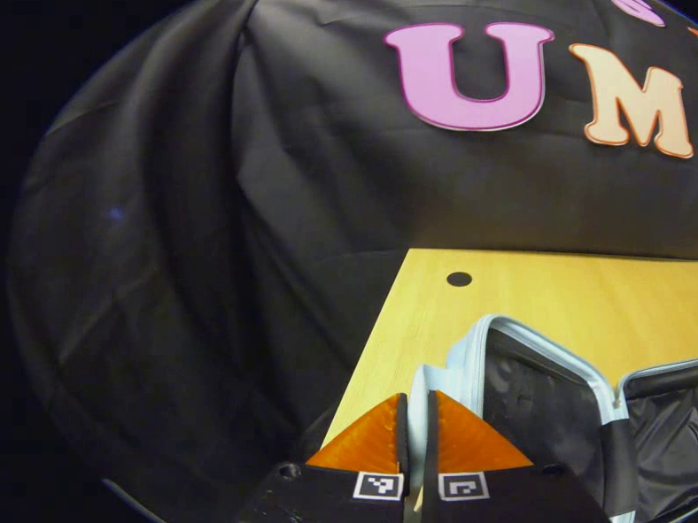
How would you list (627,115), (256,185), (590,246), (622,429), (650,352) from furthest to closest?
(256,185), (590,246), (627,115), (650,352), (622,429)

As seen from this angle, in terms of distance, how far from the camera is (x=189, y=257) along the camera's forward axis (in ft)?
1.849

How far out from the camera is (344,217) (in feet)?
2.333

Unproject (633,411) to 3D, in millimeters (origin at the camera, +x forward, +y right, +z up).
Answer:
(157, 325, -206)

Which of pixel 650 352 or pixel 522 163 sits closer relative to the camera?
pixel 650 352

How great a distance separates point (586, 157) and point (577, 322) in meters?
0.389

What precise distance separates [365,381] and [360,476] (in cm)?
32.2

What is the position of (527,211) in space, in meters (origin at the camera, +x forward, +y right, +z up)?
(0.523, 0.382, 0.136)

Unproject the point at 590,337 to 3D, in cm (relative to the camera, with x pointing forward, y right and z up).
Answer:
(31.0, 37.3, -13.5)

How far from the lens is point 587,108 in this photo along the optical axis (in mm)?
328

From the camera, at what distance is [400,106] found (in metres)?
0.504

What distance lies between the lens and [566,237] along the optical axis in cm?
51.2

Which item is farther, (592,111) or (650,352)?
(592,111)

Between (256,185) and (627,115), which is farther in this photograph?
(256,185)

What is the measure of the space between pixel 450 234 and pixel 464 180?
0.158m

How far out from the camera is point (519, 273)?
0.502 m

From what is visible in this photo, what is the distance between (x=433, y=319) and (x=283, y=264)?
0.468 m

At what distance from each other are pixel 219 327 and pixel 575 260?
2.794 feet

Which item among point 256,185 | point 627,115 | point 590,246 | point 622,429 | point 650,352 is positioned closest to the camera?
point 622,429

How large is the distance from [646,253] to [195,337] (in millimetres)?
1106

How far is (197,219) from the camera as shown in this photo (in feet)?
1.920

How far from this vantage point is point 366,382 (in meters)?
0.358

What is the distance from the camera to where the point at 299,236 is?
740mm
